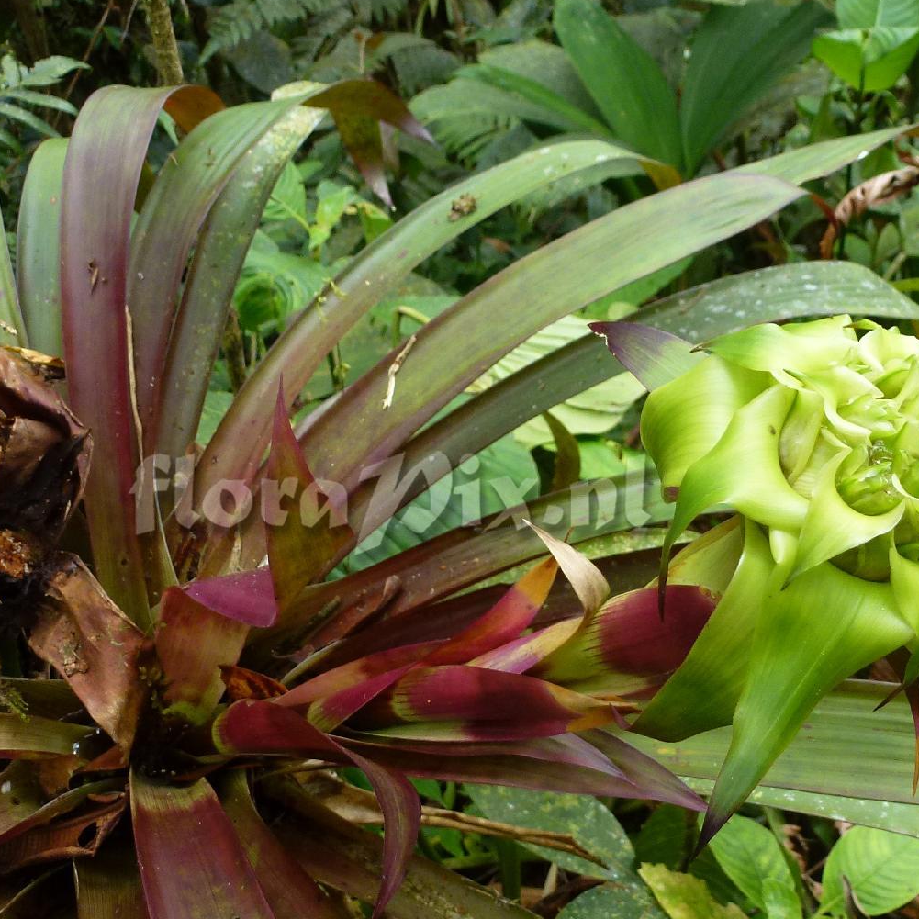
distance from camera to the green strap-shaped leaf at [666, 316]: 49 centimetres
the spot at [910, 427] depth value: 27 centimetres
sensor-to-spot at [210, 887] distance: 34 centimetres
